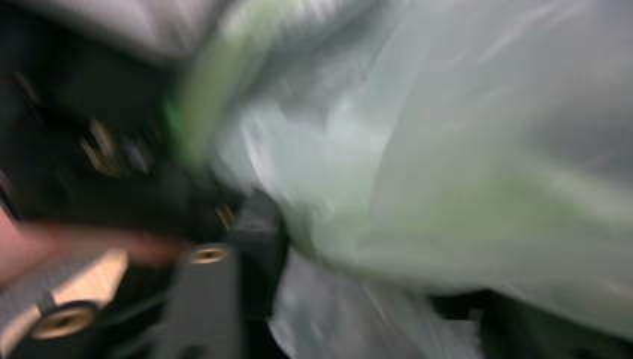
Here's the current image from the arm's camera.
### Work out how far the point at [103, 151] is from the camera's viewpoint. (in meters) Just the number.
0.078

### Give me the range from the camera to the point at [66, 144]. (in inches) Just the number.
2.8

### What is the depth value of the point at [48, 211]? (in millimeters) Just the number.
68

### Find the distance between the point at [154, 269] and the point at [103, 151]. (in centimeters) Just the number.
3.2

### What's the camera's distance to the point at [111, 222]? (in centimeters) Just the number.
7.5

